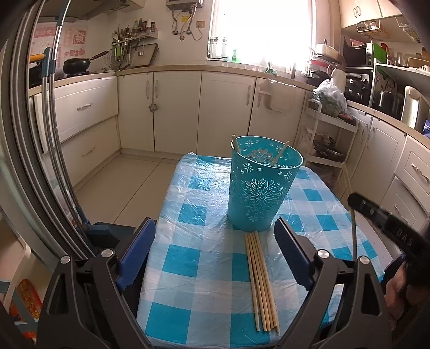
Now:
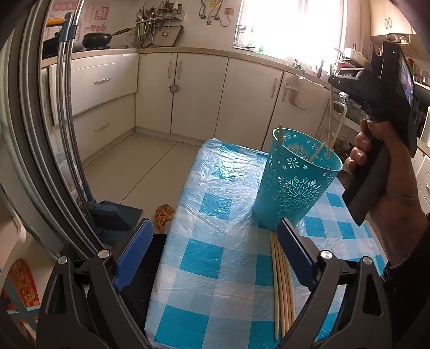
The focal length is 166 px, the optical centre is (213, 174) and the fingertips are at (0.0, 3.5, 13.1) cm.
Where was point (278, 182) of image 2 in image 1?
[240, 186]
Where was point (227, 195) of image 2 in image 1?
[203, 203]
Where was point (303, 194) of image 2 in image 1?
[264, 194]
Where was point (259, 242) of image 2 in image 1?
[234, 242]
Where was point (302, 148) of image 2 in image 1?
[266, 151]
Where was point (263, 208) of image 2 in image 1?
[234, 211]
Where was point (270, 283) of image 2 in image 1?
[247, 278]
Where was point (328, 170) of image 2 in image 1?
[283, 169]
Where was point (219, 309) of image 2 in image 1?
[200, 305]
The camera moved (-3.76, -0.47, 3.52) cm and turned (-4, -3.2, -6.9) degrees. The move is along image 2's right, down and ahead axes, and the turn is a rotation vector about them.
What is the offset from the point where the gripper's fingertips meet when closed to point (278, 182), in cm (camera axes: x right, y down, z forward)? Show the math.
Same point in image 1: (240, 186)
Lens distortion: too large to triangulate
Estimated depth ≈ 23.0 cm
Right of the camera ≈ 9.4 cm
Down from the camera ≈ 1.1 cm
From the fingertips = (right, down, depth) - fingertips = (9.4, 1.1, 23.0) - (0.0, 3.5, 13.1) = (9.4, -2.4, 9.9) cm
Is that point where the fingertips would close? no
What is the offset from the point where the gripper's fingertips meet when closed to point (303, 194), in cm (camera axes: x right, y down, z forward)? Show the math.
Same point in image 1: (264, 194)
Lens distortion: too large to triangulate
Estimated depth ≈ 21.2 cm
Right of the camera ≈ 12.8 cm
Down from the camera ≈ 2.8 cm
From the fingertips = (right, down, depth) - fingertips = (12.8, 2.8, 21.2) - (0.0, 3.5, 13.1) = (12.8, -0.7, 8.1) cm
Is that point where the fingertips would close? no
